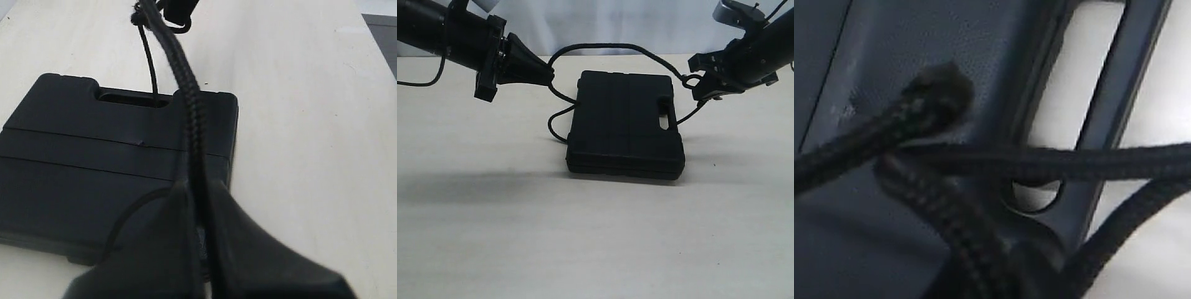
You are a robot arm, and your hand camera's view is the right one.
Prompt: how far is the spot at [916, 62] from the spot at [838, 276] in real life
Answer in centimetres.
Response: About 8.9 centimetres apart.

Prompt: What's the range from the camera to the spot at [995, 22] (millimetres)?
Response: 229 millimetres.

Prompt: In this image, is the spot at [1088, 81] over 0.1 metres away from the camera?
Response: Yes.

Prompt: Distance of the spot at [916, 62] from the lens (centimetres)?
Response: Its depth is about 23.7 centimetres.

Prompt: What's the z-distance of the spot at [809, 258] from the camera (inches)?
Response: Around 9.5 inches.

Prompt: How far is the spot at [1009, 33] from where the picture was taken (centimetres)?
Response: That's 22.8 centimetres.

